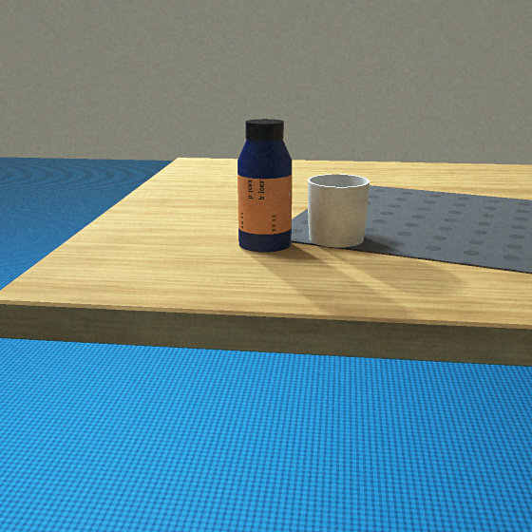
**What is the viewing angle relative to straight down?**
70 degrees

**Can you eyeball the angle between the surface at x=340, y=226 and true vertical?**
3 degrees

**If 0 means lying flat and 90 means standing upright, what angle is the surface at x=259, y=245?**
90 degrees

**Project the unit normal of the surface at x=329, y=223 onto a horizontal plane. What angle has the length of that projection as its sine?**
87 degrees

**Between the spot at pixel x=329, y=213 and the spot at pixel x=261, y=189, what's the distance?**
0.060 m

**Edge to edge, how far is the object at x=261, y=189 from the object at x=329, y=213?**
0.015 m

